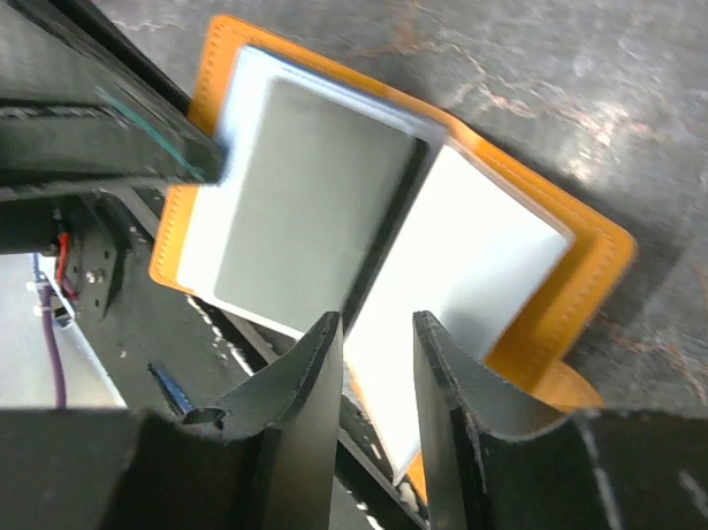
nearest pick (the spot at pixel (254, 368), the spot at pixel (106, 159)): the spot at pixel (106, 159)
which nearer the spot at pixel (31, 376) vs the spot at pixel (413, 62): the spot at pixel (413, 62)
the spot at pixel (464, 427) distance from viewpoint: 65 mm
estimated depth of the spot at pixel (377, 333): 179 mm
the spot at pixel (106, 159)–the spot at pixel (31, 376) distance: 427 mm
the spot at pixel (584, 343) depth (from camera): 142 mm
